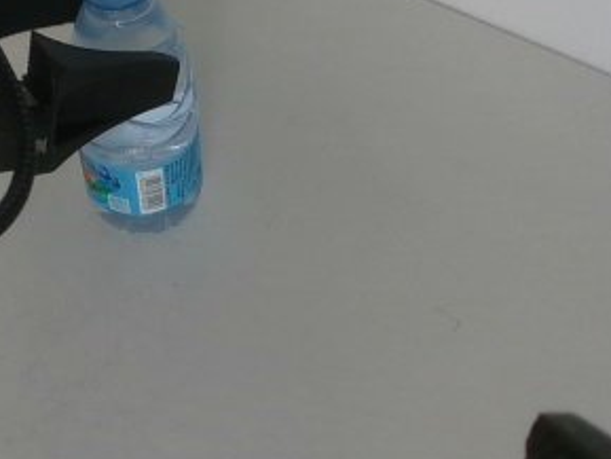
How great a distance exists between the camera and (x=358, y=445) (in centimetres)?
46.0

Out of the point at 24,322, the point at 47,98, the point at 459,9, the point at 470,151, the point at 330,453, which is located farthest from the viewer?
the point at 459,9

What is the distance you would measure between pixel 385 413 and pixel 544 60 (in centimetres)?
27.4

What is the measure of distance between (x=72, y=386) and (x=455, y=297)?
0.20 m

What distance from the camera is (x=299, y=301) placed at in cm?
50.8

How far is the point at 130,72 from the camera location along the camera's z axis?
14.90 inches

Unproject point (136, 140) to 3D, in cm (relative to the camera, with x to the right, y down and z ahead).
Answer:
(-8.1, -4.3, 45.7)

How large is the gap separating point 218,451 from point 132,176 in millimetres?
142

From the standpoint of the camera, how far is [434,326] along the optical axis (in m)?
0.50

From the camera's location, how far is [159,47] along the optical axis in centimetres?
43.0

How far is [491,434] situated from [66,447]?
0.20 m

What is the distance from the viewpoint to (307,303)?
507mm

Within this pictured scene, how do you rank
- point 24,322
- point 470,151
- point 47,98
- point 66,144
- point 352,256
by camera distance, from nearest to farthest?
point 47,98 < point 66,144 < point 24,322 < point 352,256 < point 470,151

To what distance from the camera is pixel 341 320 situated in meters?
0.50

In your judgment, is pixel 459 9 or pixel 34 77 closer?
pixel 34 77

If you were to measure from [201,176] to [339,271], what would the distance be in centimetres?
9.5

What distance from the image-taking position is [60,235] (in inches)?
20.76

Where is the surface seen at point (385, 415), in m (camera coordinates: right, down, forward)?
(0.038, 0.089, 0.470)

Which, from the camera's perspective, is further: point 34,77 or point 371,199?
point 371,199

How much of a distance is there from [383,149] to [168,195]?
14.4cm

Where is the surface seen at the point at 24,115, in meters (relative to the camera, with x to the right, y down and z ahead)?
(-0.097, -0.040, 0.322)

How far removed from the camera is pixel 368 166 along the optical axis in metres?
0.57

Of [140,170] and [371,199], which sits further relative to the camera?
[371,199]
